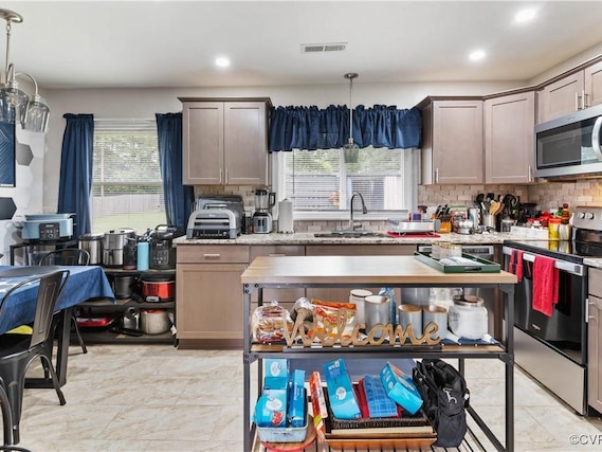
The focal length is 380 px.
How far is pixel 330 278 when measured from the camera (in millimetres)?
1477

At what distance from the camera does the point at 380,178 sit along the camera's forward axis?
3985mm

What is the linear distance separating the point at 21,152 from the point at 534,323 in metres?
4.71

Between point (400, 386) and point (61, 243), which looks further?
point (61, 243)

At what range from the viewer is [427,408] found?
150 cm

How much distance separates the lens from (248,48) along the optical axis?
305cm

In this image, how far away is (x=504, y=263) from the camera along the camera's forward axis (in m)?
3.11

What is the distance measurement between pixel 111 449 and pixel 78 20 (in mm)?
2684

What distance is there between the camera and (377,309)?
60.6 inches

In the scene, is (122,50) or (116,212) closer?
(122,50)

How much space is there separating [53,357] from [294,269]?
8.76ft

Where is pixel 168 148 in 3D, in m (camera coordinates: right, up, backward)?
(-1.36, 0.79, -3.90)

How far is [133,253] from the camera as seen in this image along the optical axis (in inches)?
141

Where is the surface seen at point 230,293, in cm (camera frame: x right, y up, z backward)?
(-61, -58, -326)

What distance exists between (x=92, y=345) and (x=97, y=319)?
0.24 metres

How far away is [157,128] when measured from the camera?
13.0 feet

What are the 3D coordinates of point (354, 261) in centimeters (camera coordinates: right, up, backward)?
(26, -17, -182)

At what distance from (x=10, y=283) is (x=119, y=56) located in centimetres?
204

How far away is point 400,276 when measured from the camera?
1.49 meters

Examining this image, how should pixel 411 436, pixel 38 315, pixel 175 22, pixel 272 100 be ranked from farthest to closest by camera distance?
pixel 272 100, pixel 175 22, pixel 38 315, pixel 411 436

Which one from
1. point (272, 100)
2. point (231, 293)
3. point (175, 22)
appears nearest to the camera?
point (175, 22)

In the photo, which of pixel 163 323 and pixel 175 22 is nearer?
pixel 175 22

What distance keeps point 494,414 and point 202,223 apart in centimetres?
253
